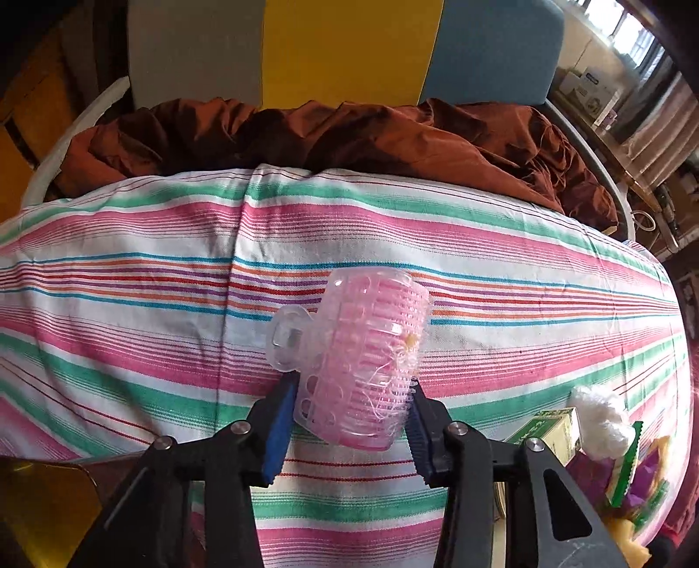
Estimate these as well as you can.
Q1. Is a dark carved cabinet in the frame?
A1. no

Q2. Is a striped bedspread in the frame?
A2. yes

Q3. Find the translucent pink hair roller. Give the pixel, then the depth in metres.
A3. x=367, y=358, 0.10 meters

Q4. What distance separates point x=413, y=493 from point x=446, y=351? No need to be exact.
A4. roughly 0.08 meters

Q5. Is point x=354, y=150 or point x=143, y=327 the nearer one?
A5. point x=143, y=327

